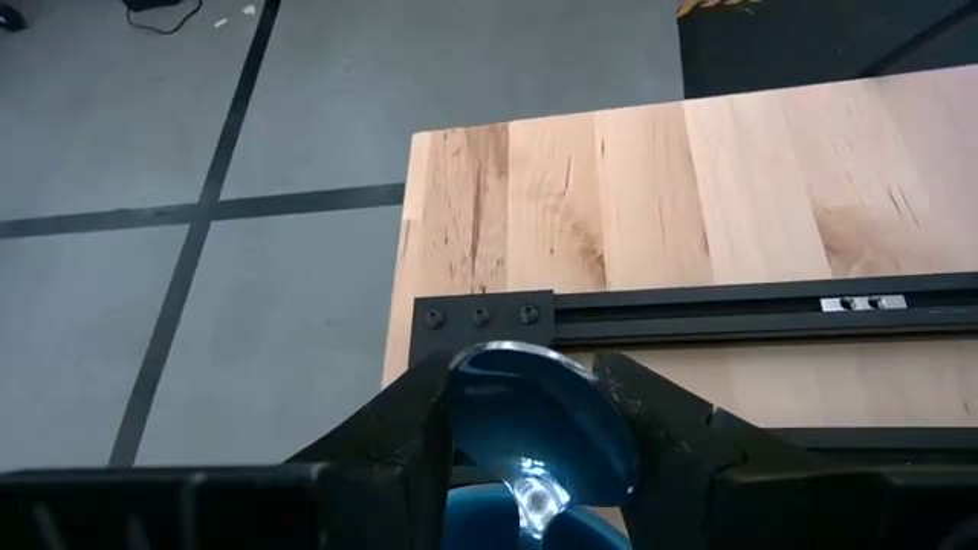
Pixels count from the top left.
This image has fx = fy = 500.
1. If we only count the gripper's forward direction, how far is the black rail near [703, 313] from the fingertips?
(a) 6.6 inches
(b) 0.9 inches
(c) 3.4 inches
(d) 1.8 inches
(c) 3.4 inches
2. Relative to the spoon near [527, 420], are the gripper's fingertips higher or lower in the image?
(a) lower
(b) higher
(b) higher
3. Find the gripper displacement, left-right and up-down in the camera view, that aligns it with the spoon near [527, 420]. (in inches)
0.1 inches left / 0.1 inches down
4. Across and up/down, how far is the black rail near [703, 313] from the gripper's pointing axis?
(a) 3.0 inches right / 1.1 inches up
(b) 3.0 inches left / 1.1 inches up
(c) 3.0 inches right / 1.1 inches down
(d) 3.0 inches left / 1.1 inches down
(c) 3.0 inches right / 1.1 inches down
